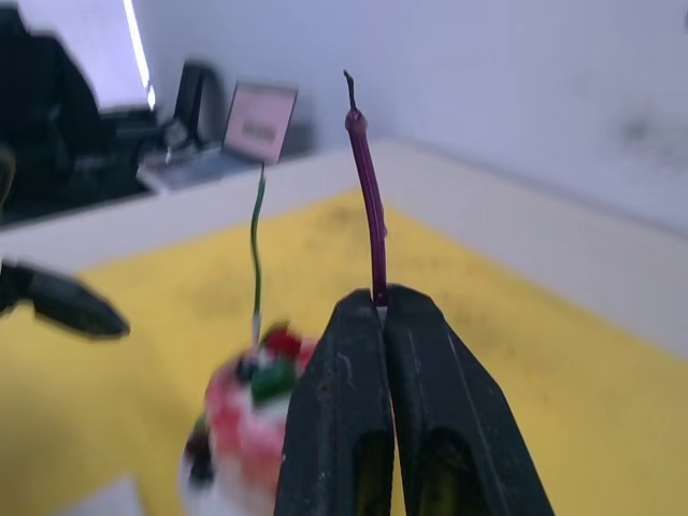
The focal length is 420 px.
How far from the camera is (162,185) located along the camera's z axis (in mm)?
1149

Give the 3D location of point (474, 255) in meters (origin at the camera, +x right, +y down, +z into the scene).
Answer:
(0.146, -0.003, 0.467)

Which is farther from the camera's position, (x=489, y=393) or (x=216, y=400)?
(x=216, y=400)

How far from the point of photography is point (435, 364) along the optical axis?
2.71 inches

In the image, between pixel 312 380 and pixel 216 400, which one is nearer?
pixel 312 380

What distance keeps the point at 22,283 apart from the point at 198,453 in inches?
5.05

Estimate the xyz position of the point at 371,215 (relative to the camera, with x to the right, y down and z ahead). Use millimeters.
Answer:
(6, -10, 96)

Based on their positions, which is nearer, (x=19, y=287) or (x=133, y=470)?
(x=19, y=287)

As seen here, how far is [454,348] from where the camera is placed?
0.07m

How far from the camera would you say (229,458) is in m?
0.20

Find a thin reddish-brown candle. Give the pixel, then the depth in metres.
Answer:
(366,183), 0.094 metres

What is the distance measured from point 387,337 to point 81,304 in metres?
0.17

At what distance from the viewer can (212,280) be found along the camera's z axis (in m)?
0.43

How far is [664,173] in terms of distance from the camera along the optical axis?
0.52 m

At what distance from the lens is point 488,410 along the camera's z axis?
0.06m

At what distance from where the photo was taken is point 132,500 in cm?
23.1

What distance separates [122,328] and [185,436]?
10.3cm

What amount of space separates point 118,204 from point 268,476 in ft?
1.82
